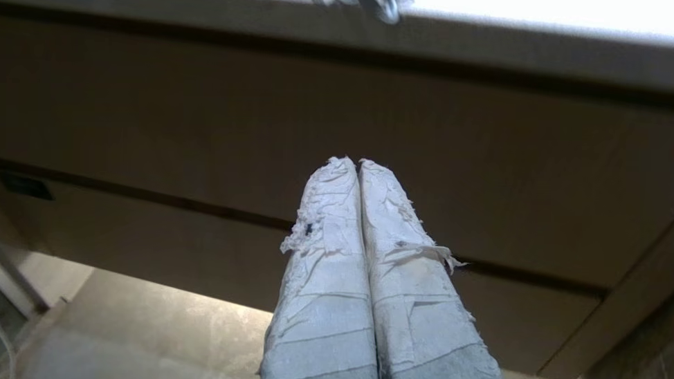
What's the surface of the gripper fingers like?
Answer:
They're covered in wrinkled white wrapping that's frayed and peeling in places.
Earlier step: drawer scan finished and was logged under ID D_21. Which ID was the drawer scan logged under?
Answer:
D_21
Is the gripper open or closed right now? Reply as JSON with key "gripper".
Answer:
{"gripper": "closed"}
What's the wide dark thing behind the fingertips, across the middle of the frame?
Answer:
brown cabinet or drawer front
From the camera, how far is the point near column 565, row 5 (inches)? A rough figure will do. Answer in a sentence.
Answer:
The camera is separated from the point near column 565, row 5 by 14 in.
